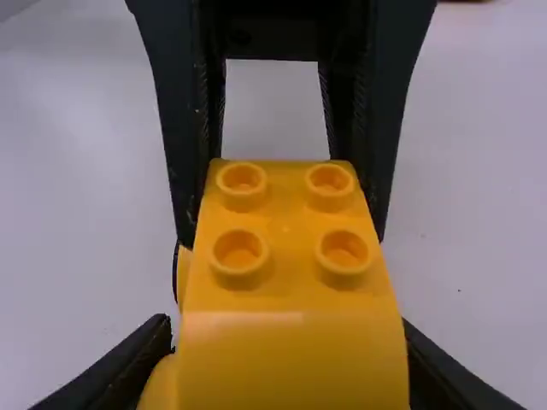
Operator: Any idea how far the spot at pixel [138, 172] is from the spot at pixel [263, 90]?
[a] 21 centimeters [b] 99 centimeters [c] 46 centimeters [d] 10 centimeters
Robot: [d] 10 centimeters
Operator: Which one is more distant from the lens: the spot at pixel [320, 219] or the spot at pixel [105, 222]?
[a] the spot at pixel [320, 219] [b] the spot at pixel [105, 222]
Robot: [b] the spot at pixel [105, 222]
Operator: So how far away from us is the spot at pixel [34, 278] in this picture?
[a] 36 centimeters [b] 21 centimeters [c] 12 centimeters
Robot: [c] 12 centimeters
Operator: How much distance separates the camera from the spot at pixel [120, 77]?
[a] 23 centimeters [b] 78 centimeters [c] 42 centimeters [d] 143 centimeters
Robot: [a] 23 centimeters
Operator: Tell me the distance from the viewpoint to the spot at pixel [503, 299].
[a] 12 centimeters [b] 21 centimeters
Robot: [a] 12 centimeters
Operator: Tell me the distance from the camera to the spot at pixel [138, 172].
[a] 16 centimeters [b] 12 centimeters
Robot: [a] 16 centimeters
